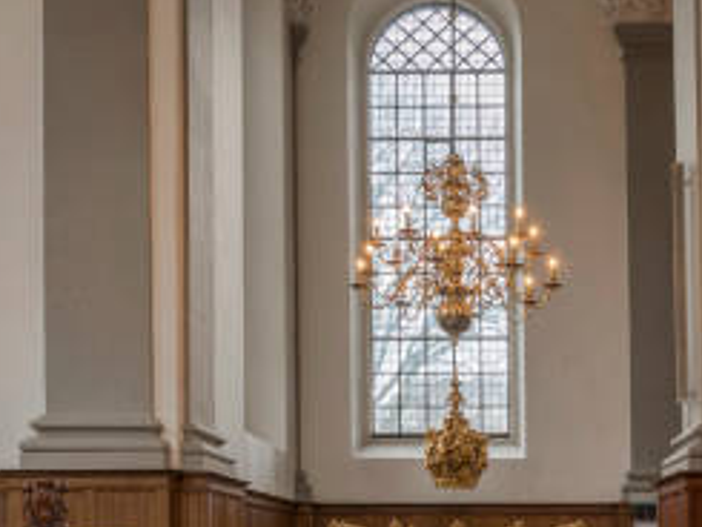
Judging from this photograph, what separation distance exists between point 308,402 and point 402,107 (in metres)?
3.18

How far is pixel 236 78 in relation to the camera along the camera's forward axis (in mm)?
15934

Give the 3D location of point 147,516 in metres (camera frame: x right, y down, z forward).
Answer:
(-1.14, 1.43, 12.08)

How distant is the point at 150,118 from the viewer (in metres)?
12.5

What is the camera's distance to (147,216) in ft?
40.9

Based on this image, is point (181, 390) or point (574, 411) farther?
point (574, 411)

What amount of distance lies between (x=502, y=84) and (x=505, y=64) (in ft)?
0.68

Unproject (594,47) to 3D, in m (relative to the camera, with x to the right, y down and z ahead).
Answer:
(2.40, -2.13, 20.63)

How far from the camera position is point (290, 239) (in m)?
20.3

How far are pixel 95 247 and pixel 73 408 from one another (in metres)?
0.94

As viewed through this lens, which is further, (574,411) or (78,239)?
(574,411)

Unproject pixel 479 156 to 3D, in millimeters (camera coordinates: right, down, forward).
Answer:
(1299, -1082, 21246)

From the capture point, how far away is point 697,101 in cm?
1293

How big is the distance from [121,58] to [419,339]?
8.92 metres

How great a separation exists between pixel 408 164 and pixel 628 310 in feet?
9.08

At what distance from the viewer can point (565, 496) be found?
2019 cm

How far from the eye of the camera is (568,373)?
66.7ft

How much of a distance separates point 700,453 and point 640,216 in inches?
304

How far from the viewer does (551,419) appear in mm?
20289

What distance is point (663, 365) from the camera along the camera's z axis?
65.4 feet

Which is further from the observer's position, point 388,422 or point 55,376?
point 388,422
